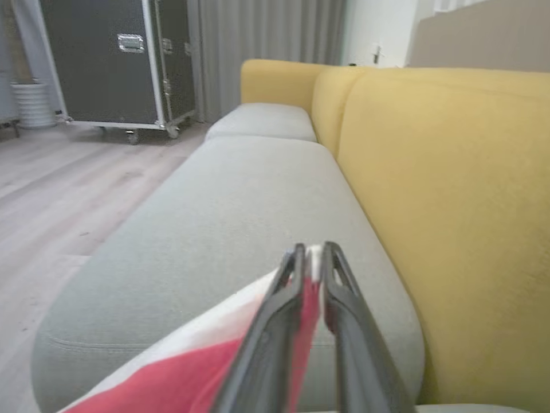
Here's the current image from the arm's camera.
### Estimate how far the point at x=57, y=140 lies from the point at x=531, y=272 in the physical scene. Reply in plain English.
2916 millimetres

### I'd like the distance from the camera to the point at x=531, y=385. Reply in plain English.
Maybe 318 millimetres.

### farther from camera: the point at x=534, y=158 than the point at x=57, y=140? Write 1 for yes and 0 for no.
0

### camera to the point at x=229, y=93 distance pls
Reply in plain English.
Approximately 3196 millimetres.

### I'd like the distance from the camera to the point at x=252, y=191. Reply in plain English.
That's 701 millimetres.

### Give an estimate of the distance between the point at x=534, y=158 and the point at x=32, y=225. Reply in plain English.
roughly 1603 millimetres

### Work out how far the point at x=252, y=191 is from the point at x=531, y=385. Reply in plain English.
About 620 millimetres apart.

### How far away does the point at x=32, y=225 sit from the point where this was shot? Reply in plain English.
Its depth is about 1249 millimetres.

